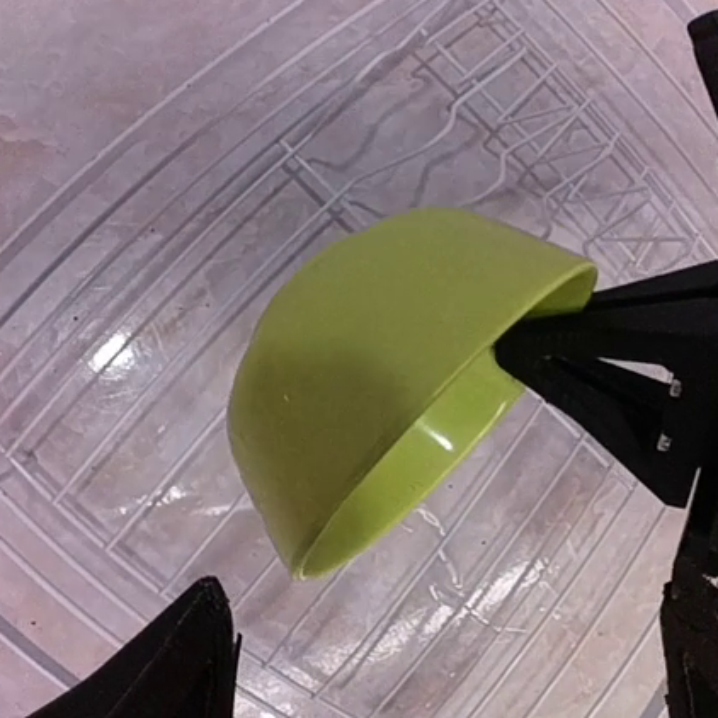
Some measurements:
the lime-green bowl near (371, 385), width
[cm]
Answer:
Roughly 9.9cm.
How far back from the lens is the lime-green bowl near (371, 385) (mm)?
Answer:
Roughly 126mm.
